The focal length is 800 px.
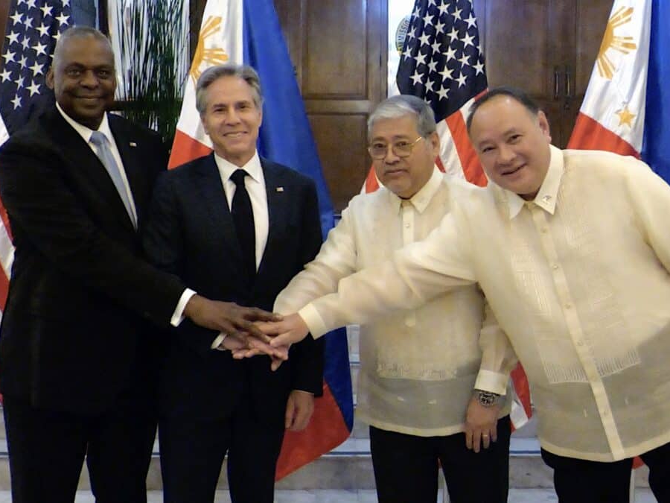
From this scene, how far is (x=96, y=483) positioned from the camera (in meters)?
1.94

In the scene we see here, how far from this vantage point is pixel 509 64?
7135 mm

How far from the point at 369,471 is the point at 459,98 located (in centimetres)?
156

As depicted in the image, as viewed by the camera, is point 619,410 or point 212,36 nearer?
point 619,410

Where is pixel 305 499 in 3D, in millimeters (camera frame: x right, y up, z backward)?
(-118, -999, -3214)

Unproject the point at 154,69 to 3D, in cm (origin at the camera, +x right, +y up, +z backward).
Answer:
(-113, 113, -499)

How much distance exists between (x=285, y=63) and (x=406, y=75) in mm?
474

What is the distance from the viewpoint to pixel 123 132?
198 centimetres

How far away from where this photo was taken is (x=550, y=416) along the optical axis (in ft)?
5.69

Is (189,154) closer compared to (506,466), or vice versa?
(506,466)

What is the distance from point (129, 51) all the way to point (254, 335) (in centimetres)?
391

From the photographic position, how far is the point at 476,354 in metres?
1.88

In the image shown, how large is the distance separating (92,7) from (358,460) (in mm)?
4523

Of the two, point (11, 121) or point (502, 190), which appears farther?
point (11, 121)

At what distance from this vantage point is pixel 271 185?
193cm

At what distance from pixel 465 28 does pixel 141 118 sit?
8.22 ft

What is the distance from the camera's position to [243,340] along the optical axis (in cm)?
179

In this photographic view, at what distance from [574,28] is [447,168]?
4670 millimetres

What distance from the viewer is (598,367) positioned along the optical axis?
165 cm

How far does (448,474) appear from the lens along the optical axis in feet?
6.14

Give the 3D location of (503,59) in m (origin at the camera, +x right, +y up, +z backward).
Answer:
(1.51, 1.72, -7.12)
